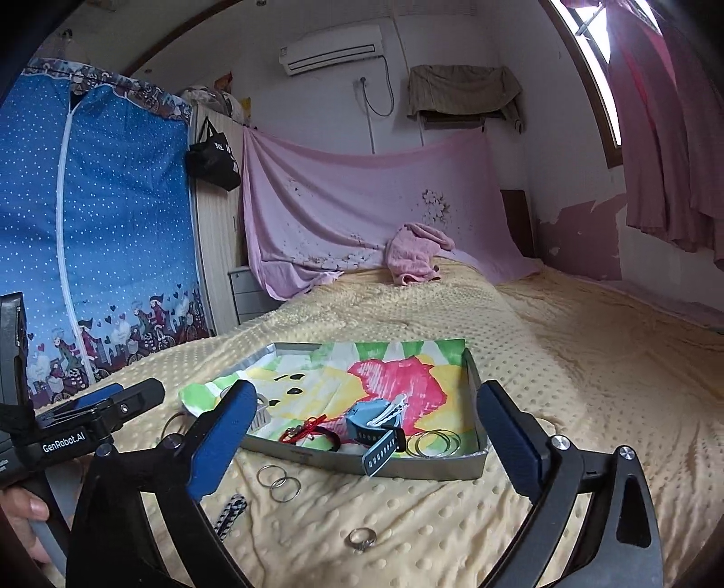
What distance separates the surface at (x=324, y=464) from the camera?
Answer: 0.22 m.
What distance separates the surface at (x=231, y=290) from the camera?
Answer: 1.53 m.
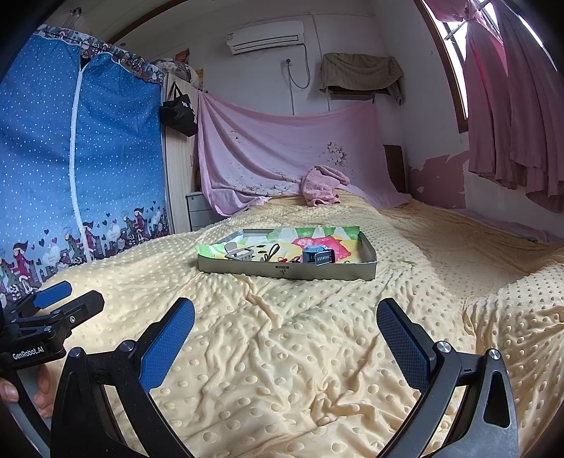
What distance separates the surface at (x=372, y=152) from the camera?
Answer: 1.72 m.
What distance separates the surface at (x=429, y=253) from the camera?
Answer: 0.58 m.
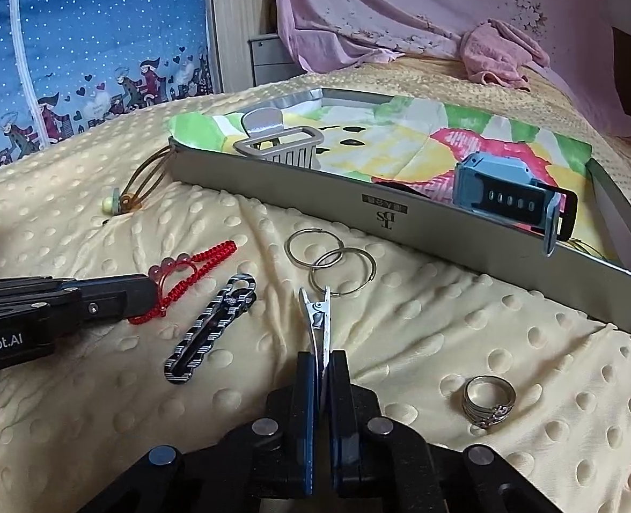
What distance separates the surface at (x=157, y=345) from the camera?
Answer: 0.13 m.
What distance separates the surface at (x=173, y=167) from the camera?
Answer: 0.23 m.
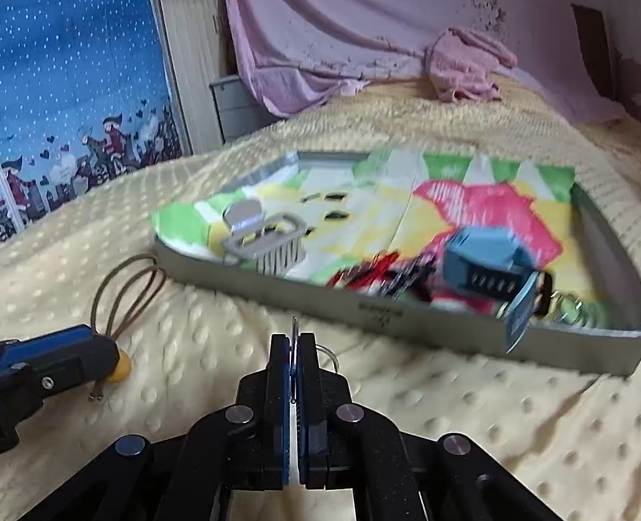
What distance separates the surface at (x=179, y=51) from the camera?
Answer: 1.16 m.
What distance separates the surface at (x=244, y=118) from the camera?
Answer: 1.41 m.
